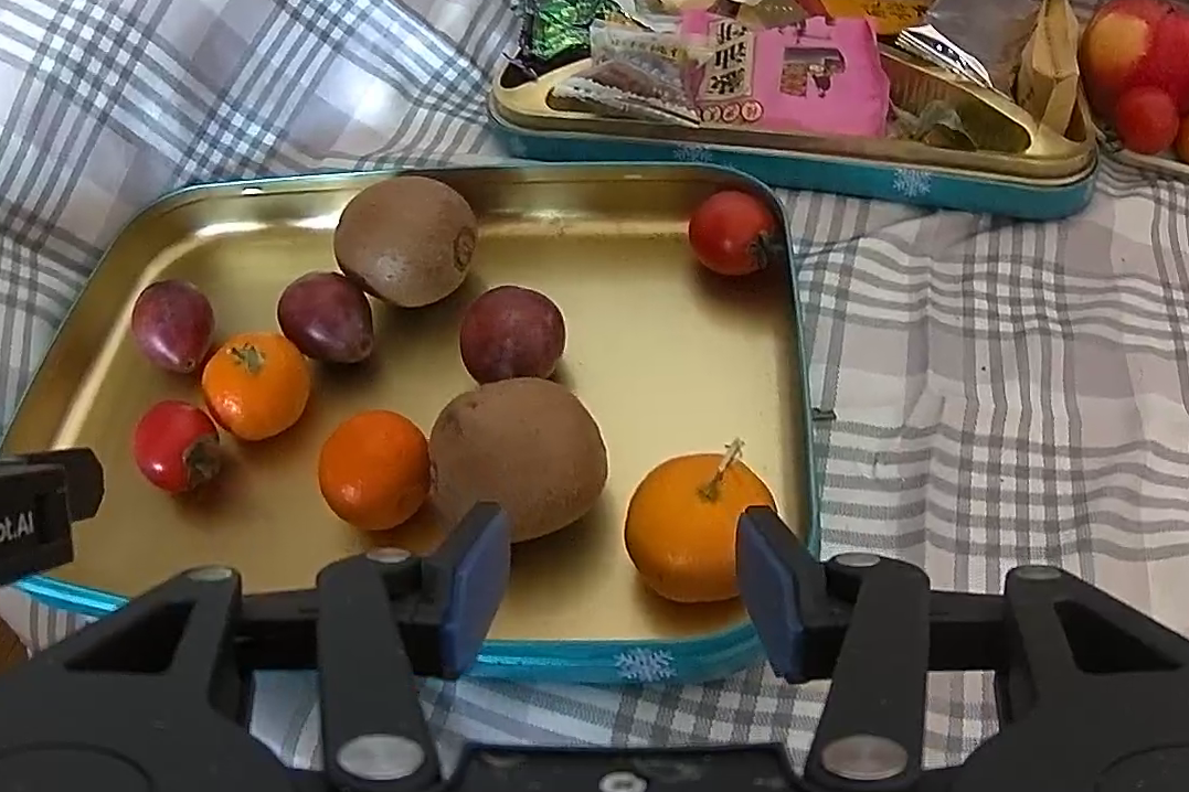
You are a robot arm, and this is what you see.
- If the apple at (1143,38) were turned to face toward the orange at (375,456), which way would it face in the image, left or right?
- left
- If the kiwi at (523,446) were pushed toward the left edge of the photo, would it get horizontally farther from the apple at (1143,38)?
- yes
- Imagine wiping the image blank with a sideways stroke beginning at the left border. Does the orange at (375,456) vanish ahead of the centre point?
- yes
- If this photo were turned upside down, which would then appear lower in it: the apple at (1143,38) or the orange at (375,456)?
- the apple
